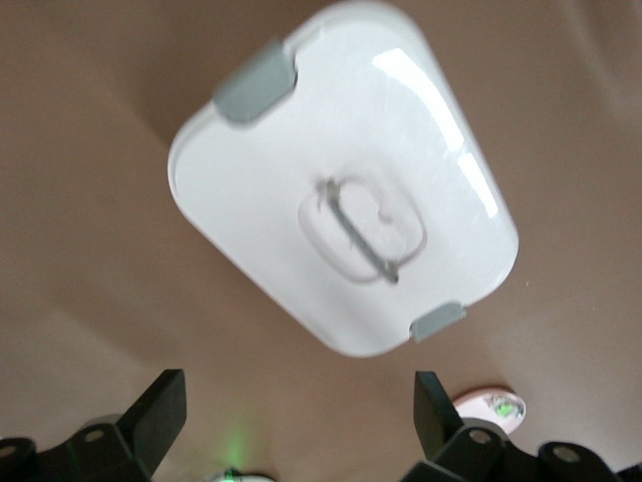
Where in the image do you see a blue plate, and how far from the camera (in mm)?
can't see any blue plate
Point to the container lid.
(346, 191)
